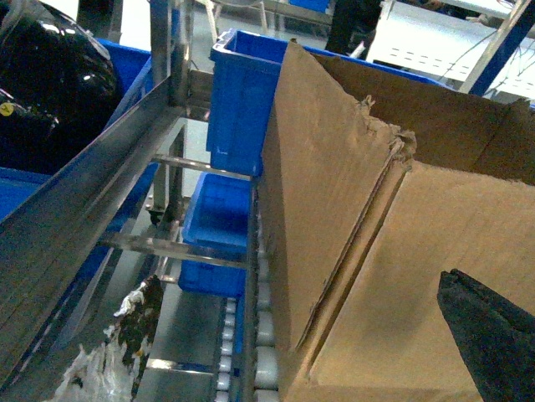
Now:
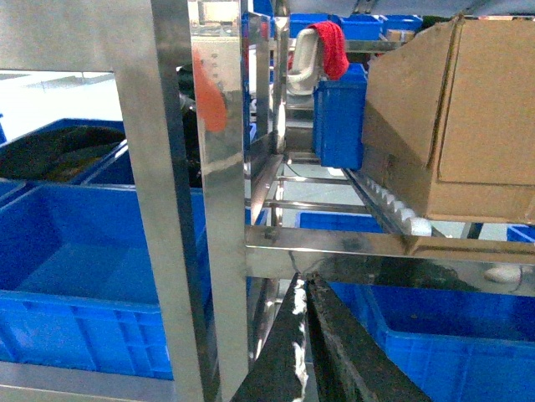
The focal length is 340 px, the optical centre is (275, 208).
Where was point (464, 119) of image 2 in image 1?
[364, 329]
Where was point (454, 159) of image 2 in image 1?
[335, 369]
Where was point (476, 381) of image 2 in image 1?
out of view
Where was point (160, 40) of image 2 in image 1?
out of view
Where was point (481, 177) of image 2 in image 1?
[372, 388]
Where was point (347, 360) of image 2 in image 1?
on the gripper
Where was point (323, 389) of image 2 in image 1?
on the gripper
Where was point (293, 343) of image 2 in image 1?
on the gripper
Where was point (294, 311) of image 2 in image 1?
on the gripper
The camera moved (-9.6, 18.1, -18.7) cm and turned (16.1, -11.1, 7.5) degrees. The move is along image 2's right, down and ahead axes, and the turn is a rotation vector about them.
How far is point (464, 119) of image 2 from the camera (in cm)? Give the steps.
In image 1: (364, 329)
Lens distortion: small
Without the rotation = (364, 329) rotated by (-16.1, 11.1, -7.5) degrees = (488, 448)
Disparity in y = 448 - 119 = 329 px
Pixels from centre = 448 - 208 = 240 px
Depth = (focal length · move down - pixels from centre · move ahead) / disparity = (340 · 18.1 - 240 · (-18.7)) / 329 = (6154 - (-4488)) / 329 = 10642 / 329 = 32.3 cm
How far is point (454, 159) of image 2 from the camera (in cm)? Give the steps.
In image 1: (335, 369)
Lens distortion: small
Without the rotation = (335, 369) rotated by (-16.1, 11.1, -7.5) degrees = (462, 508)
Disparity in y = 508 - 159 = 349 px
Pixels from centre = 508 - 208 = 300 px
Depth = (focal length · move down - pixels from centre · move ahead) / disparity = (340 · 18.1 - 300 · (-18.7)) / 349 = (6154 - (-5610)) / 349 = 11764 / 349 = 33.7 cm
